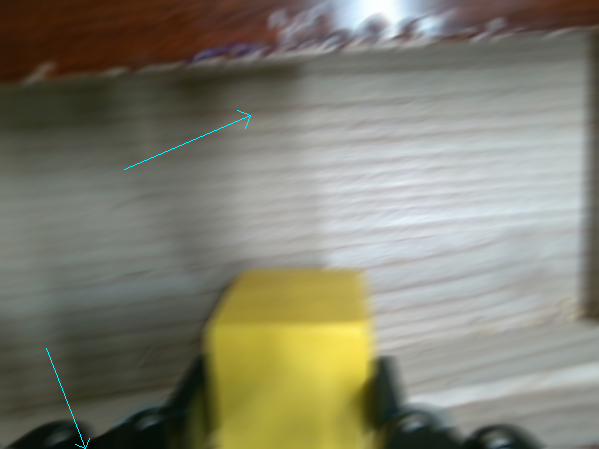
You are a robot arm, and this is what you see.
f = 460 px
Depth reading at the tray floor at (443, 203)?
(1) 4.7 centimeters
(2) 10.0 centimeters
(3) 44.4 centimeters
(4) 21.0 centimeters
4
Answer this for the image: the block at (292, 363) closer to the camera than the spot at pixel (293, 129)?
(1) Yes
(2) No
1
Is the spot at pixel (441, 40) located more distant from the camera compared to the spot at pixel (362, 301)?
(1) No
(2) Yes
1
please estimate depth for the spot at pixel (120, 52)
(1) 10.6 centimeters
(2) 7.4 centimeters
1
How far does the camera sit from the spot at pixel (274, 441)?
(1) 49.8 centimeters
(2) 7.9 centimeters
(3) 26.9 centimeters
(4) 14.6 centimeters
4
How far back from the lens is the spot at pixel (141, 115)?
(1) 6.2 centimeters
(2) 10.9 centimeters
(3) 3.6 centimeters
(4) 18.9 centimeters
4
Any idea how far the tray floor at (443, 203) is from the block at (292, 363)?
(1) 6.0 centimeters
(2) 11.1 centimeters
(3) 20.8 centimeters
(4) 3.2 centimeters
2
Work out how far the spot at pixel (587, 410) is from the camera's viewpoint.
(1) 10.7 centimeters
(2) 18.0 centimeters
2
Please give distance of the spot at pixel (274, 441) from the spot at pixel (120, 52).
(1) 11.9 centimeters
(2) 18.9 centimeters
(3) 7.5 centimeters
1
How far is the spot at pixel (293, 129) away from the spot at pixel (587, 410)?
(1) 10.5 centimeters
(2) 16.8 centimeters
2
